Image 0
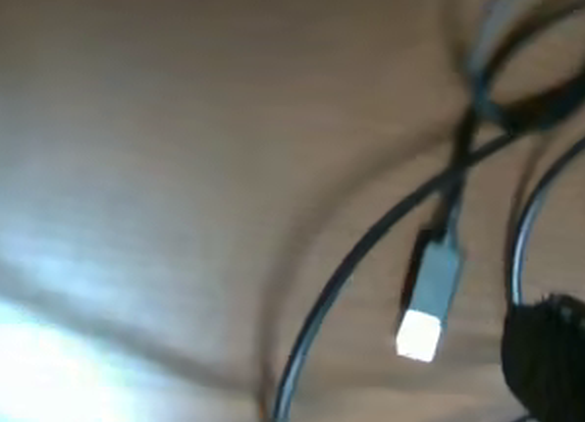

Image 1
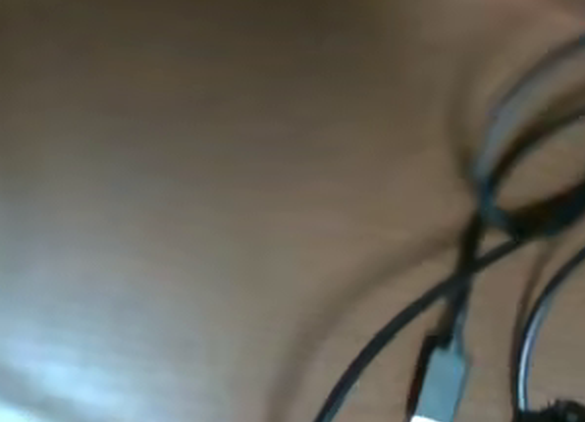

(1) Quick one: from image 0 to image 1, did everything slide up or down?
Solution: down
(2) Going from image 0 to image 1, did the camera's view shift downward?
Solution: no
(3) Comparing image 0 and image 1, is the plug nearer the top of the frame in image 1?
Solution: no
